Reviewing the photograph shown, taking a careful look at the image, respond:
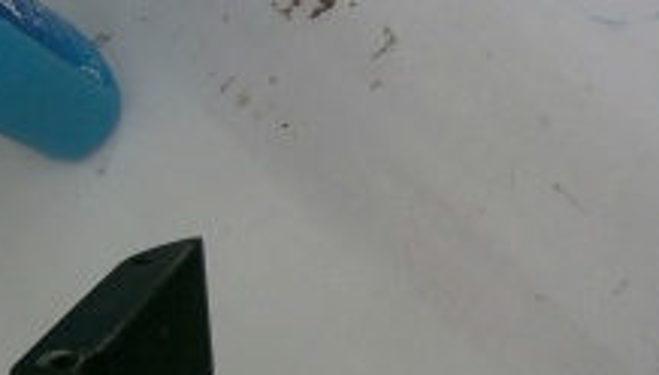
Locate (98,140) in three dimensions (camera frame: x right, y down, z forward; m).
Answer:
(-0.097, -0.019, 0.288)

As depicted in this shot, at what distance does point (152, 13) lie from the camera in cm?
30.4

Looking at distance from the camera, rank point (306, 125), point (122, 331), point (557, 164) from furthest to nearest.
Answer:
point (306, 125) > point (557, 164) > point (122, 331)

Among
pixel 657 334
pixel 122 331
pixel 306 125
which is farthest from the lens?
pixel 306 125

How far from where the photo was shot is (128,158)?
0.290 m

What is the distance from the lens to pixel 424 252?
25.4cm

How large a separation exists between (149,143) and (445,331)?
148 millimetres

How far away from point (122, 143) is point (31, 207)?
49 millimetres

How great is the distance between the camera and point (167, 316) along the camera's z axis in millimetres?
87

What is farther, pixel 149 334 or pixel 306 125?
pixel 306 125

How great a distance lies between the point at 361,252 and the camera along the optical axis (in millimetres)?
259

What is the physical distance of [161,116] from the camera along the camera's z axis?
29.2 centimetres

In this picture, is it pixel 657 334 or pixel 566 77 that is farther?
pixel 566 77

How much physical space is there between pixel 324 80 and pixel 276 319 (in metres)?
0.101

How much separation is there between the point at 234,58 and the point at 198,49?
0.057ft

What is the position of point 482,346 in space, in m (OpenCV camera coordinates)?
(0.058, 0.060, 0.241)

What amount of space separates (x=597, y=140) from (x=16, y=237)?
0.246 meters

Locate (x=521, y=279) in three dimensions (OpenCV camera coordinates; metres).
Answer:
(0.073, 0.035, 0.244)

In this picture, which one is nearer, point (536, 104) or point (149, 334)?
point (149, 334)

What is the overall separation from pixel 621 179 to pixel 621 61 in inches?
1.88

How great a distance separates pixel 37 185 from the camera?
0.297 m

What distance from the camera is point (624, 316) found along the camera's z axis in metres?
0.232

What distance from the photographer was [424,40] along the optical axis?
27.5cm
